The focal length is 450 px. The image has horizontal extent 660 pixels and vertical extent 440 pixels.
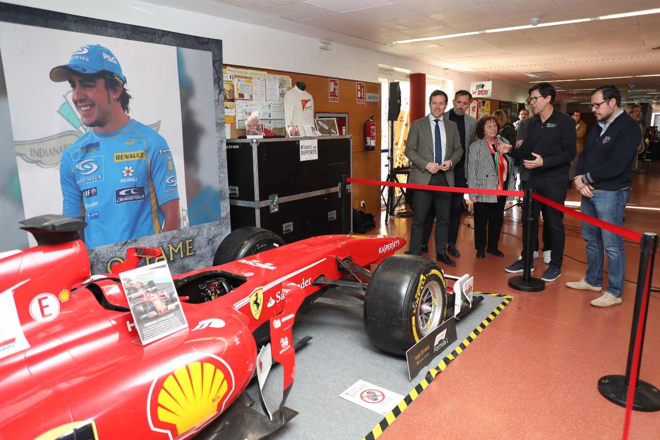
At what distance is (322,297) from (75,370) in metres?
1.90

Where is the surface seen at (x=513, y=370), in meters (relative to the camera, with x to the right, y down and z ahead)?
(1.08, 0.88, 2.64)

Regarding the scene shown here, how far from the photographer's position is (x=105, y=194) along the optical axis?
356 centimetres

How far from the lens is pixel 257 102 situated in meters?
5.76

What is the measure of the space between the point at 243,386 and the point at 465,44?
745 centimetres

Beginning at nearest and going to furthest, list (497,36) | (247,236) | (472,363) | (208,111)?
(472,363) → (247,236) → (208,111) → (497,36)

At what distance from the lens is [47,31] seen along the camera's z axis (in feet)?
10.3

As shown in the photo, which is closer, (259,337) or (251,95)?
(259,337)

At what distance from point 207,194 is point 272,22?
8.42 ft

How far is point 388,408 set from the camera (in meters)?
2.27

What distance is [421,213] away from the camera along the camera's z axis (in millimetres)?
4668

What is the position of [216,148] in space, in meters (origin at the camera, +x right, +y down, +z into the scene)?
(-1.10, -0.70, 4.39)

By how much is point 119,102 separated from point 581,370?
376cm

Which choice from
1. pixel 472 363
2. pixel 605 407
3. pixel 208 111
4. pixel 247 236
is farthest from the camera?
pixel 208 111

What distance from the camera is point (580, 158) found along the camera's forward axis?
3797 mm

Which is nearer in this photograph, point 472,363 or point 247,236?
point 472,363

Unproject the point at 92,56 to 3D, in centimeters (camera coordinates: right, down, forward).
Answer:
(-178, -122, 339)

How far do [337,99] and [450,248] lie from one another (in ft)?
10.8

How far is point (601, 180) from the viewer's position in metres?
3.49

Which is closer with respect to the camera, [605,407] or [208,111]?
[605,407]

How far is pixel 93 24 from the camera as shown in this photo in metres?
3.37

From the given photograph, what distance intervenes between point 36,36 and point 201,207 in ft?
6.05

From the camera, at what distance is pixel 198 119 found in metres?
4.21
